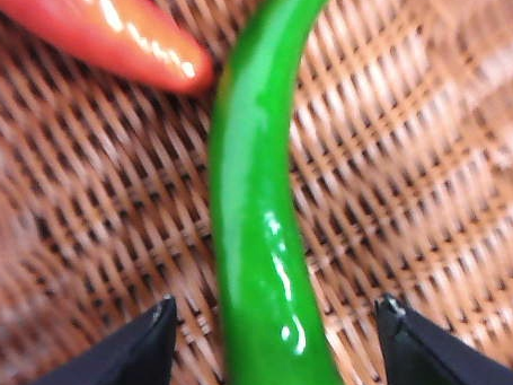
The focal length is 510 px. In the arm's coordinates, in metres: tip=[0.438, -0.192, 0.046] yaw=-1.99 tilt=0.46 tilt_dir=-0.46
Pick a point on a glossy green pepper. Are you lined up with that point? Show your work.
Glossy green pepper: at (265, 265)
Where the gripper would land: (278, 313)
Error right in the picture ~ -0.003 m
Error up in the picture ~ 0.012 m
Picture right, in the arm's axes = (cos(yaw), sin(yaw)) = (cos(-1.99), sin(-1.99)) = (-0.407, -0.913)
Picture up, in the arm's axes = (-sin(yaw), cos(yaw)) = (0.913, -0.407)
Move = error right * picture right + error up * picture up = -0.003 * (-0.407, -0.913) + 0.012 * (0.913, -0.407) = (0.012, -0.002) m
New position = tip + move = (0.438, -0.192) + (0.012, -0.002) = (0.450, -0.194) m
Length of the move = sqrt(0.012**2 + (-0.002)**2) = 0.012 m
Lined up (within 0.02 m)? 0.012 < 0.02, so yes
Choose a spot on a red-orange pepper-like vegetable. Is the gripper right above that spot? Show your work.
Red-orange pepper-like vegetable: at (69, 1)
Where the gripper would land: (278, 313)
Error right in the picture ~ -0.050 m
Error up in the picture ~ 0.076 m
Picture right, in the arm's axes = (cos(yaw), sin(yaw)) = (cos(-1.99), sin(-1.99)) = (-0.407, -0.913)
Picture up, in the arm's axes = (-sin(yaw), cos(yaw)) = (0.913, -0.407)
Move = error right * picture right + error up * picture up = -0.050 * (-0.407, -0.913) + 0.076 * (0.913, -0.407) = (0.090, 0.015) m
New position = tip + move = (0.438, -0.192) + (0.090, 0.015) = (0.528, -0.177) m
Length of the move = sqrt(0.090**2 + 0.015**2) = 0.091 m
Lined up (within 0.02 m)? 0.091 >= 0.02, so no
